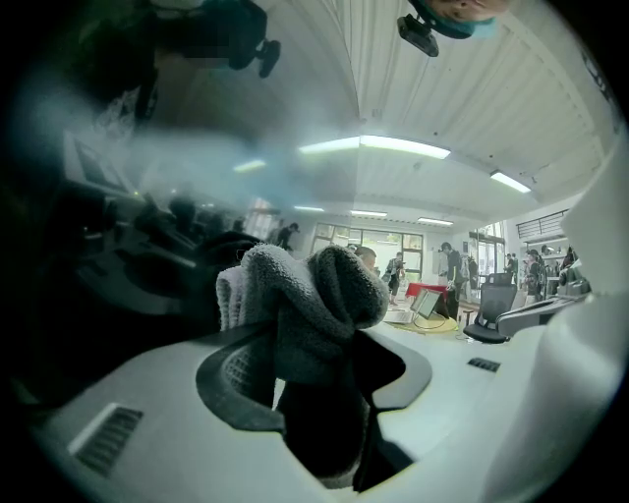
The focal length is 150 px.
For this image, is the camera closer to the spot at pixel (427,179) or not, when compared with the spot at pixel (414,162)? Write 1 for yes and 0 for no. 0
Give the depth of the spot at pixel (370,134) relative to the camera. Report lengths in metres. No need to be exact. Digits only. 1.4
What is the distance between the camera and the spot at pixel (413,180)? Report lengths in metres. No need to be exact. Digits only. 2.7
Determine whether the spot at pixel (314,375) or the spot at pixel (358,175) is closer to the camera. spot at pixel (314,375)
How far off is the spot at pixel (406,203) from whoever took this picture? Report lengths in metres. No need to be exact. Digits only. 3.6
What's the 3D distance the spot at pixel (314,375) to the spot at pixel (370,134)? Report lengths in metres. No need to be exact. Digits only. 2.0
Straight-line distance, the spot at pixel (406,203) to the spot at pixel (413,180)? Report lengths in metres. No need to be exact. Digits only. 1.0
